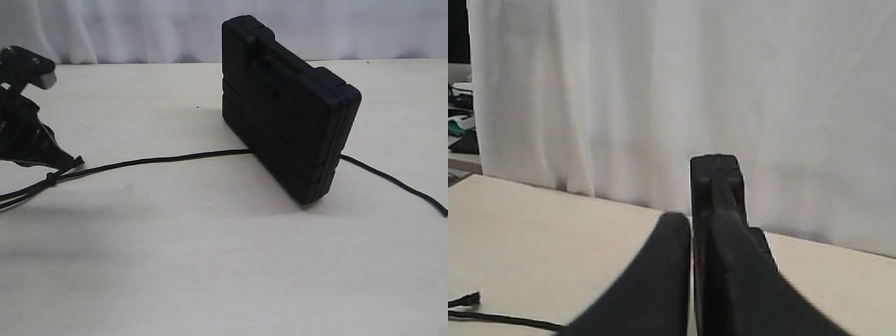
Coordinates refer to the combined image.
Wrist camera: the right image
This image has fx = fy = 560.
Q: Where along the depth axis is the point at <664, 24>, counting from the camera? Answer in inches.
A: Approximately 34.1 in.
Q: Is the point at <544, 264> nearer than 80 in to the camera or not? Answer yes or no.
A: Yes.
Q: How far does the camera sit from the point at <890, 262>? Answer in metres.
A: Approximately 0.865 m.
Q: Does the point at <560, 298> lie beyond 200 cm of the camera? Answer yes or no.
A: No.
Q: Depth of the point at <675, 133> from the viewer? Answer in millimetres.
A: Approximately 936 mm.
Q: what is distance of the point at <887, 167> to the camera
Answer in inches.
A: Approximately 32.2 in.
